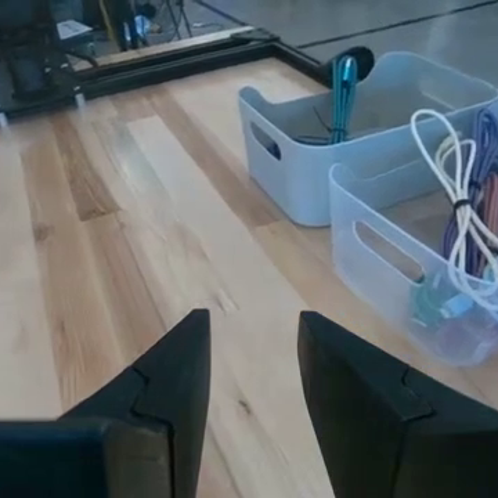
[INFO] required lateral move for the white bin at x=410, y=83: Right
[INFO] gripper-frame up/down to the white bin at x=410, y=83: Up: 5.6cm
[INFO] the white bin at x=410, y=83 depth value: 44.7cm
